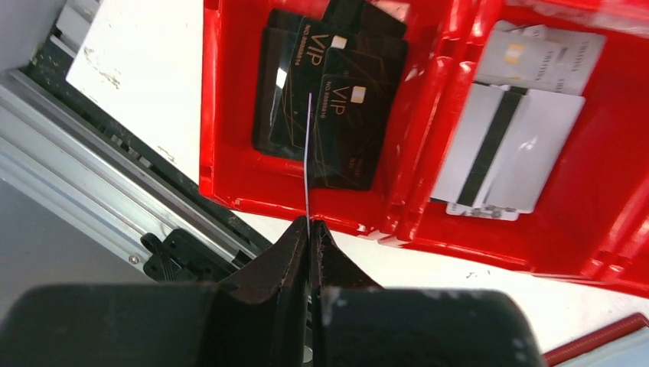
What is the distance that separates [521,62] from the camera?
0.208m

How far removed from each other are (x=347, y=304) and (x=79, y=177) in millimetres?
352

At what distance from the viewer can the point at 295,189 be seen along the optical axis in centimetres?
25.5

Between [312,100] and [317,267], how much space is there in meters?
0.156

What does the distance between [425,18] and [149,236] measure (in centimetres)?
29.7

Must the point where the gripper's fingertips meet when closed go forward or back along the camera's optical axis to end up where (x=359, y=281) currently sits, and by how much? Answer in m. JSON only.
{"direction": "back", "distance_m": 0.070}

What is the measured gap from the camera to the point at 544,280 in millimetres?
296

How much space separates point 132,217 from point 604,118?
378 mm

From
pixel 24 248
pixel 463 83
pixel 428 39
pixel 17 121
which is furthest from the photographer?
pixel 24 248

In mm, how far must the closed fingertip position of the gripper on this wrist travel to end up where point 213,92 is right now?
89

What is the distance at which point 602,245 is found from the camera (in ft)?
0.605

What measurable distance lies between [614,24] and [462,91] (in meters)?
0.063

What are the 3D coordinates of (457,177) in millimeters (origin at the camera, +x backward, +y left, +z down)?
(-239, -97, -8)

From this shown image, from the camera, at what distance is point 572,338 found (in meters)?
0.321

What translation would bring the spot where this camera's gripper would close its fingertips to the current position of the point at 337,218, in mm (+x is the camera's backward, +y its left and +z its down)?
(-89, -15, 5)

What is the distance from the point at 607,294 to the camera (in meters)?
0.295

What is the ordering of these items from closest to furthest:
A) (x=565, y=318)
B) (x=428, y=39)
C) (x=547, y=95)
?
(x=428, y=39) < (x=547, y=95) < (x=565, y=318)

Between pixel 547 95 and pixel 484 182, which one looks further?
pixel 484 182

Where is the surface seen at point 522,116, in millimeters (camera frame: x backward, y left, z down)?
(-218, -132, -47)

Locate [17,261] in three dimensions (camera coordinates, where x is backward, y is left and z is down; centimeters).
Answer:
(-33.9, 31.6, 7.7)

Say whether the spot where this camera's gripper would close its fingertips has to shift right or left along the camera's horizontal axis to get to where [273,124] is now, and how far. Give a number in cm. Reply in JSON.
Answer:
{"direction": "left", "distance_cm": 3.0}

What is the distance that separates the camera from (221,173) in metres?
0.210

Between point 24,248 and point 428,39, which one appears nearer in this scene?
point 428,39

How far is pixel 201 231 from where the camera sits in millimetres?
314

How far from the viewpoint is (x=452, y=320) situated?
0.030 metres

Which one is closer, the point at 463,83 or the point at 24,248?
the point at 463,83

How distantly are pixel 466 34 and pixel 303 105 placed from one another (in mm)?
111
